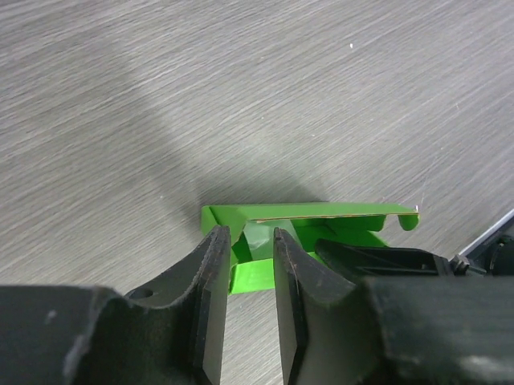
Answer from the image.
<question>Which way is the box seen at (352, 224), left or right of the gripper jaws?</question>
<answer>Right</answer>
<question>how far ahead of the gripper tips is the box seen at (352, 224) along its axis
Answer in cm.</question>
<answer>7.6 centimetres</answer>
